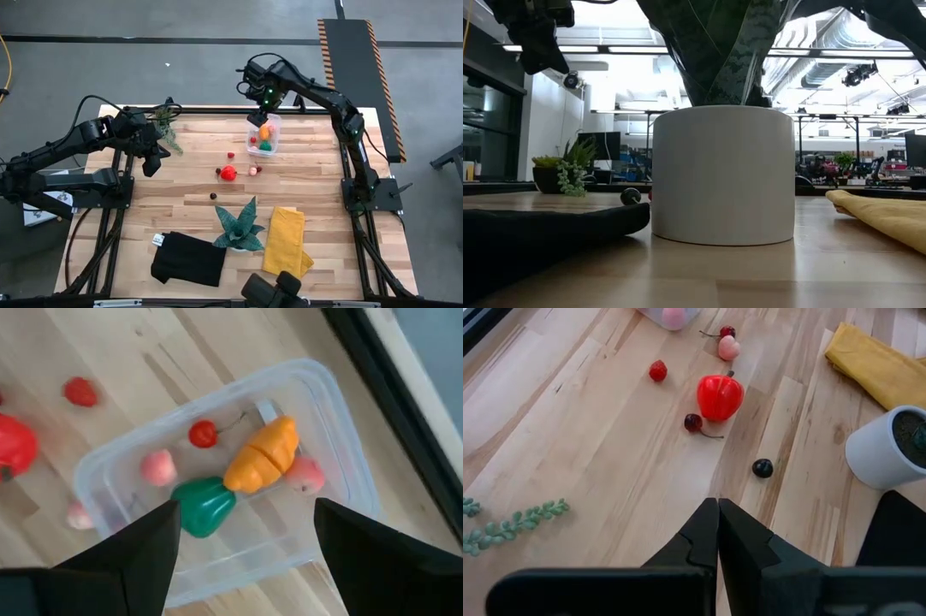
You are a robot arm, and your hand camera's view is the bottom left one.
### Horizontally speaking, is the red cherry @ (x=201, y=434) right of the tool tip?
no

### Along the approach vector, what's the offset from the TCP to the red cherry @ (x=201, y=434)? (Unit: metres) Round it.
0.12

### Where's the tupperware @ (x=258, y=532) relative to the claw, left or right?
right

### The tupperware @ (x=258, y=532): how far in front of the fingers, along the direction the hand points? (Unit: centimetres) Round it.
13

